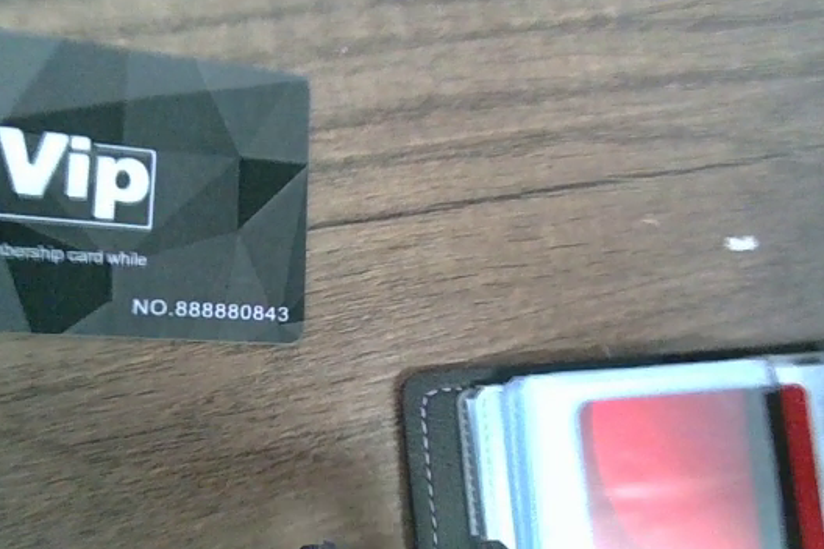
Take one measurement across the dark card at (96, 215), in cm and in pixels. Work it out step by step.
Real size ≈ 5.3 cm
Opposite edges: (92, 333), (103, 47)
Size in the image = √((103 − 92)² + (333 − 47)²) = 286 px
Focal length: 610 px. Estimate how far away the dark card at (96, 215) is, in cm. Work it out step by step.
Distance = focal length × real size / size in the image = 610 × 5.3 / 286 = 11.3 cm
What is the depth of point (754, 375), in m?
0.131
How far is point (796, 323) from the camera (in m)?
0.147
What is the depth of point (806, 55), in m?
0.159
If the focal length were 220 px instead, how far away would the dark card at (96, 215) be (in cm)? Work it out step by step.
Distance = focal length × real size / size in the image = 220 × 5.3 / 286 = 4.1 cm
